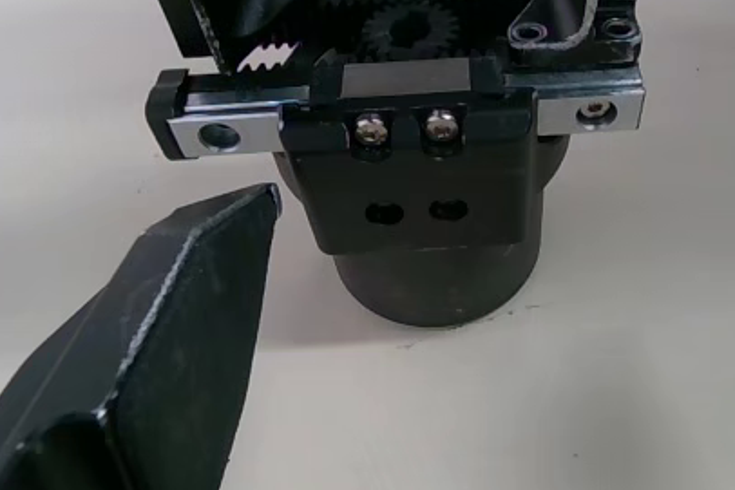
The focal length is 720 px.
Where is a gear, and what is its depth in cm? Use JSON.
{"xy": [420, 29], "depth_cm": 12.2}
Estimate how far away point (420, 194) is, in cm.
10.8
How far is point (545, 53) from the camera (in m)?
0.105
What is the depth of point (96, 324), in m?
0.065
